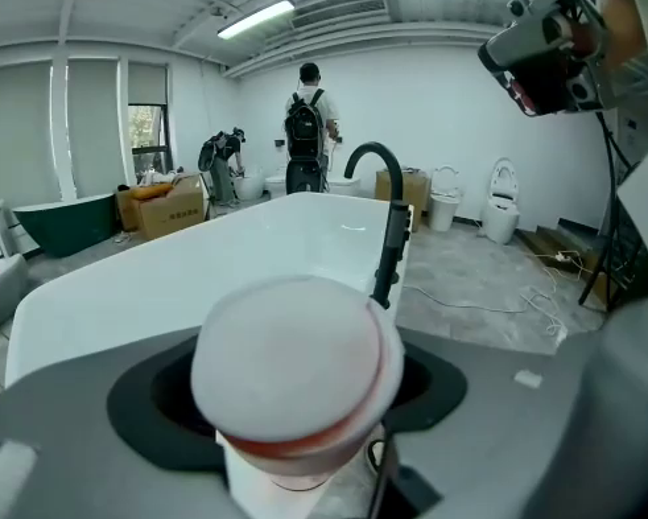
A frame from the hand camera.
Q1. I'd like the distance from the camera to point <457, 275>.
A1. 1.55 m.

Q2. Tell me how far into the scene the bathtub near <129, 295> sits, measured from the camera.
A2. 0.43 m.

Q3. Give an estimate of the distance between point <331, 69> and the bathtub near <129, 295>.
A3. 3.63 m.

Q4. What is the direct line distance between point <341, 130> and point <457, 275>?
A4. 2.56 m.

